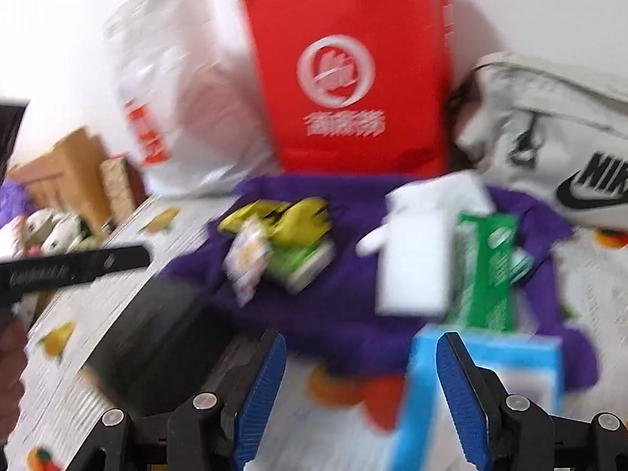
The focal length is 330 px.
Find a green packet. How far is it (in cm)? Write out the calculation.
Pixel: (294, 268)
Endpoints: (297, 247), (303, 288)
Apparent size = √((303 − 297)² + (288 − 247)²) = 41 px
Actual size ≈ 3.9 cm
Distance from the camera = focal length × actual size / apparent size = 330 × 3.9 / 41 = 31.4 cm
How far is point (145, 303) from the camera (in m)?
0.224
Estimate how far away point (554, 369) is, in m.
0.156
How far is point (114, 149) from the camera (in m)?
0.699
